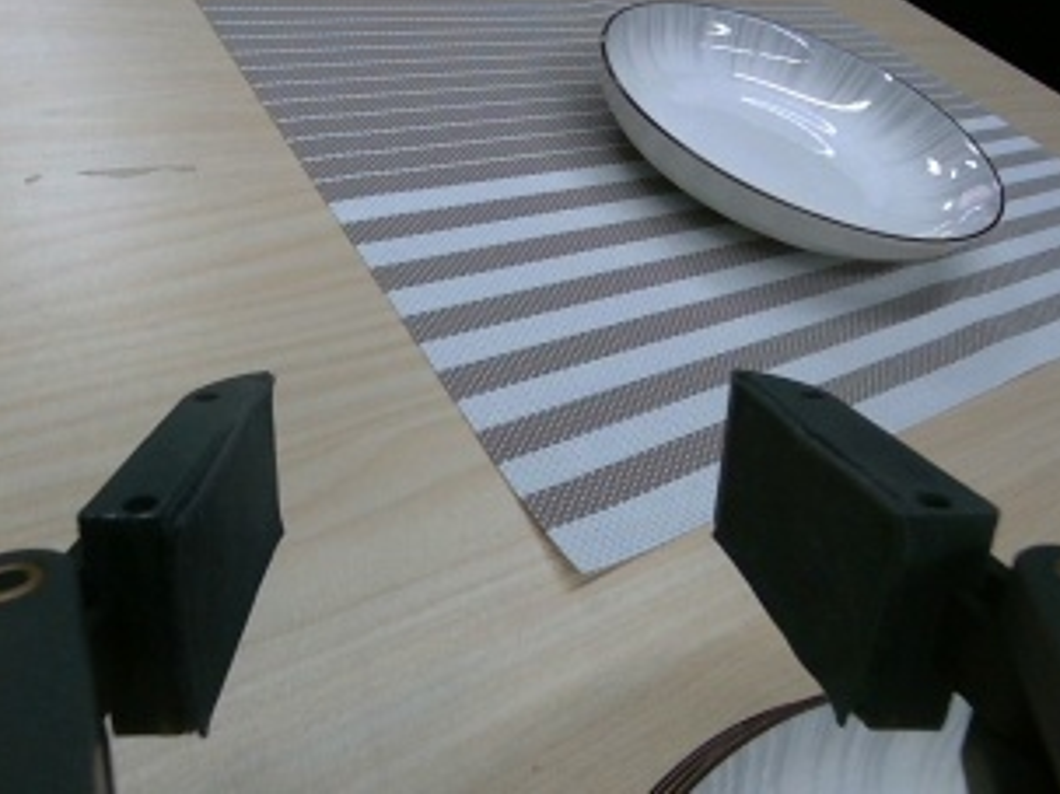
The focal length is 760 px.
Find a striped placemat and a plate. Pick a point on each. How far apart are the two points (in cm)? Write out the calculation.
Striped placemat: pixel (585, 295), depth ≈ 25.9 cm
Plate: pixel (802, 141), depth ≈ 37.1 cm
Gap in the image plane ≈ 15.5 cm
Depth gap = 37.1 - 25.9 = 11.2 cm
Straight-line distance = sqrt(gap in the image plane^2 + depth gap^2) = sqrt(15.5^2 + 11.2^2) = 19.1 cm
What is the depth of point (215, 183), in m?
0.254
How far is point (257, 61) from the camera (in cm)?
31.3
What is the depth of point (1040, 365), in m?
0.297
